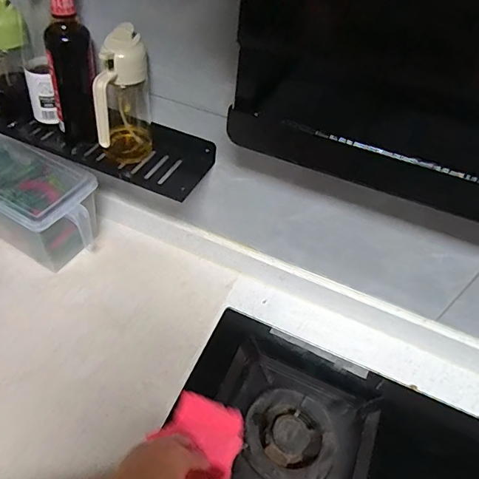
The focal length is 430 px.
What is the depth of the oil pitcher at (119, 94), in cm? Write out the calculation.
Opposite edges: (119, 24), (127, 165)
Real size ≈ 20.2 cm
Size in pixels = √((127 - 119)² + (165 - 24)²) = 141 px
Distance from the camera = focal length × real size / size in pixels = 430 × 20.2 / 141 = 61.6 cm
